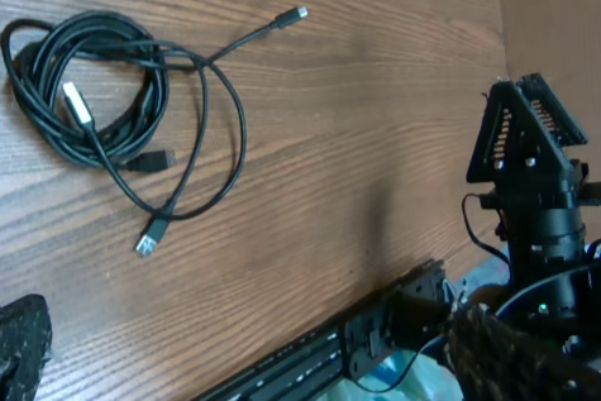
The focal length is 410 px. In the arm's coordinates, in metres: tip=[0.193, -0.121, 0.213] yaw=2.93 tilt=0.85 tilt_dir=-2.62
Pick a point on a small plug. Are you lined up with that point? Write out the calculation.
Small plug: pixel (292, 15)
Where the gripper would land if lowered straight down: (27, 242)
Error right in the picture ≈ 0.204 m
Error up in the picture ≈ 0.203 m
Picture right, in the arm's axes = (cos(yaw), sin(yaw)) = (cos(2.93), sin(2.93)) = (-0.978, 0.210)
Picture up, in the arm's axes = (-sin(yaw), cos(yaw)) = (-0.210, -0.978)
Move = error right × picture right + error up × picture up = 0.204 × (-0.978, 0.210) + 0.203 × (-0.210, -0.978) = (-0.242, -0.156) m
Target = tip + move = (0.193, -0.121) + (-0.242, -0.156) = (-0.049, -0.277) m
Distance to move = √((-0.242)² + (-0.156)²) = 0.288 m
Lined up (within 0.02 m)? 0.288 ≥ 0.02, so no
